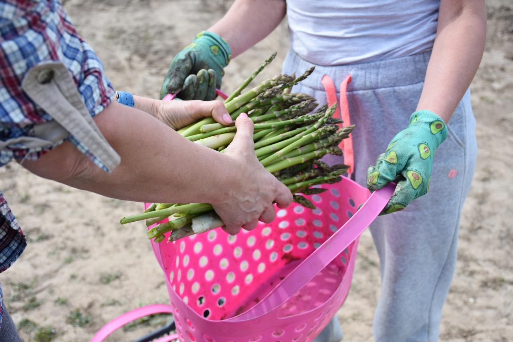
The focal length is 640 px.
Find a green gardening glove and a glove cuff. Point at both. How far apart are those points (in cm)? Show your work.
Green gardening glove: pixel (408, 160), depth ≈ 107.2 cm
Glove cuff: pixel (432, 123), depth ≈ 108.9 cm
Offset across the image ≈ 7.8 cm
Depth offset = 108.9 - 107.2 = 1.7 cm
Total distance = √(offset across the image² + depth offset²) = √(7.8² + 1.7²) = 8.0 cm
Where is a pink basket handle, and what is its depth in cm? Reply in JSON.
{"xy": [323, 253], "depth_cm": 97.0}
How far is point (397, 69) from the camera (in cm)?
124.2
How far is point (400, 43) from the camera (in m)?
1.236
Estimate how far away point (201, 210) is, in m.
1.161
